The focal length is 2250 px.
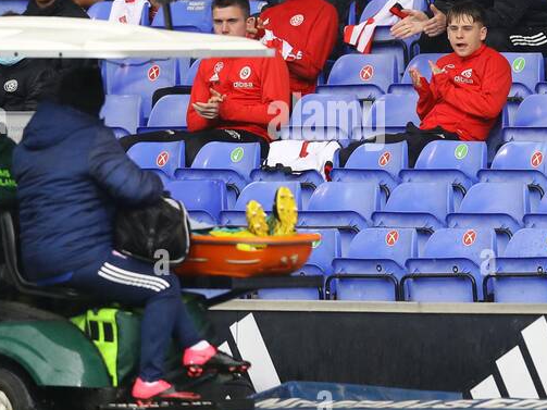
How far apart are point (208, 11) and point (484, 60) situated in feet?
9.92

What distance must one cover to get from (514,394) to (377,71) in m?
4.42

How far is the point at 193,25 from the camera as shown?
17642 millimetres

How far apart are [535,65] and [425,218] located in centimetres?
230

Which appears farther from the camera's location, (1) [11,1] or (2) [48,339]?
(1) [11,1]

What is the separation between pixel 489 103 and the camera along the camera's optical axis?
50.5 feet

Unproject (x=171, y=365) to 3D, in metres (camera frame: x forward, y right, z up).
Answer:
(11.02, -0.50, -0.79)

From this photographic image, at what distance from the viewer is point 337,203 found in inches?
582

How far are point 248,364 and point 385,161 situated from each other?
13.4 feet

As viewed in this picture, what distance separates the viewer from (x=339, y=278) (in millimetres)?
14049

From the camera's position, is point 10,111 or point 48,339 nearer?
point 48,339

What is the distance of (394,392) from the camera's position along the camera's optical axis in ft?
41.6

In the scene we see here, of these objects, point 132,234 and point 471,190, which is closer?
point 132,234

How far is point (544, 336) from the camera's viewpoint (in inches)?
500

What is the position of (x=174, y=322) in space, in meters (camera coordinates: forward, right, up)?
(10.95, -0.48, -0.57)

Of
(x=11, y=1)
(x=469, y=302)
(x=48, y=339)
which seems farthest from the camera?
(x=11, y=1)

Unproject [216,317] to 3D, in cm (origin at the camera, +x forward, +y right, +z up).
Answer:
(1323, -33, -66)

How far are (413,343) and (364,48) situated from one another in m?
4.39

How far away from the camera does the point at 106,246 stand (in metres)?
10.9

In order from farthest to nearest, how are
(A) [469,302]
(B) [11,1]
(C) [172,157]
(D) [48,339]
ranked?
(B) [11,1], (C) [172,157], (A) [469,302], (D) [48,339]

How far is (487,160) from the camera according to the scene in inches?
606

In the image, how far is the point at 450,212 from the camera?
570 inches

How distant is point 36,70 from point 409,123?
2733 mm
